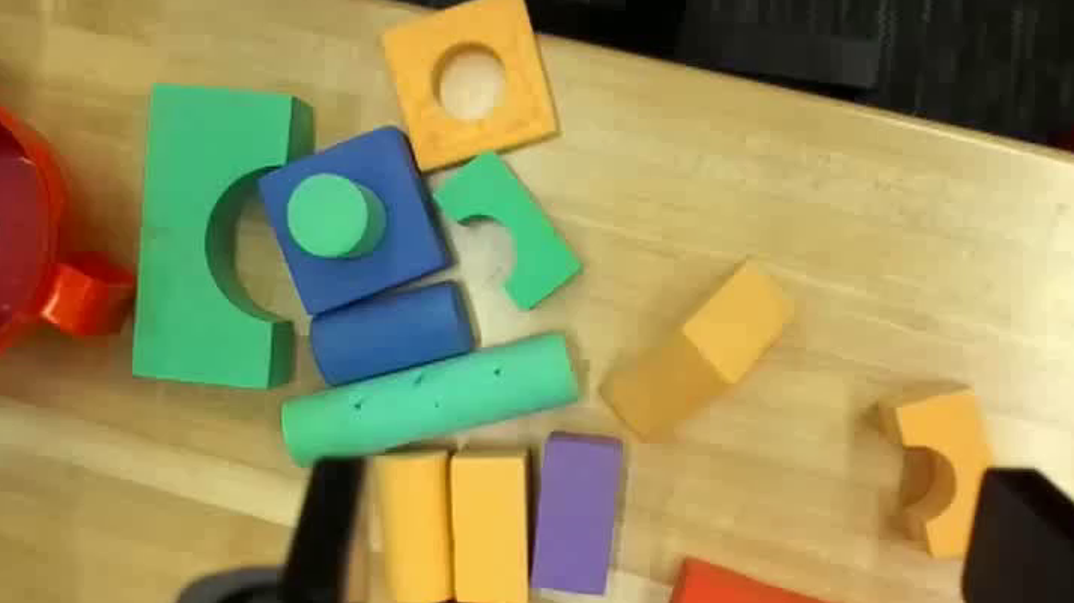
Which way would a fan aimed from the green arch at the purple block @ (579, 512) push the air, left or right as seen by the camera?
right
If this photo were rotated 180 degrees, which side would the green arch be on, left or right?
right
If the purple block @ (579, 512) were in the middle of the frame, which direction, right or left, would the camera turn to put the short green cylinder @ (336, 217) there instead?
left
